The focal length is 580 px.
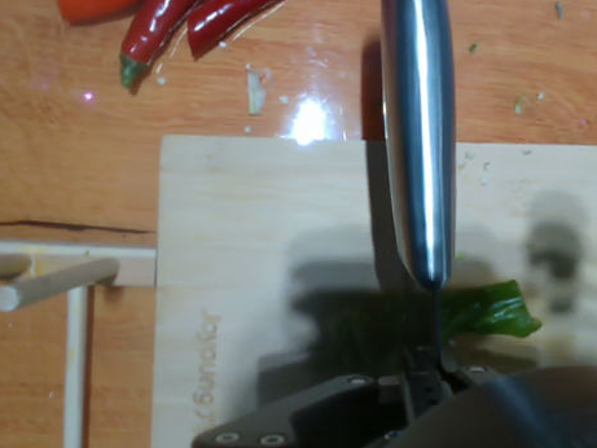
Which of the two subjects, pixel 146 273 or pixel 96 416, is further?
pixel 96 416

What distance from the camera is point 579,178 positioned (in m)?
0.28

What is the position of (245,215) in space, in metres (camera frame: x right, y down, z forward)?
(-0.026, -0.004, 0.285)

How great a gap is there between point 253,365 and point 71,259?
0.10 meters

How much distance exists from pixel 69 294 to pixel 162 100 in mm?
108

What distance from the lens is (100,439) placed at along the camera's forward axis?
309 mm

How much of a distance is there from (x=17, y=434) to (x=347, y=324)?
182 mm

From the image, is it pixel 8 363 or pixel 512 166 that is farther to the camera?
pixel 8 363

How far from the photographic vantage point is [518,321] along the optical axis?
0.886 feet

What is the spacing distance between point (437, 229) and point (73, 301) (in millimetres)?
198

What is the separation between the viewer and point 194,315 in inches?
11.30

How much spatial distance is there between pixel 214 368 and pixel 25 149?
0.15 m

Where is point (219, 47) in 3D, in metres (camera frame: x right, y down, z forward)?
(-0.040, -0.090, 0.301)

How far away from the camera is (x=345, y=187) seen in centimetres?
28.3

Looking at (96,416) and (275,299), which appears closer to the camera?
(275,299)

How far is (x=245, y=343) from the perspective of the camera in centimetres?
28.6

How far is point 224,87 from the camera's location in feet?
0.99

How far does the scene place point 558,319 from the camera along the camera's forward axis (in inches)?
11.08

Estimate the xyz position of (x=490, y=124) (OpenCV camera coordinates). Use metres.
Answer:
(0.098, -0.051, 0.295)

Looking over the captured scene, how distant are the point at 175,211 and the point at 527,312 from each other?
17.6 centimetres

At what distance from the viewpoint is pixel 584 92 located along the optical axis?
0.961 ft
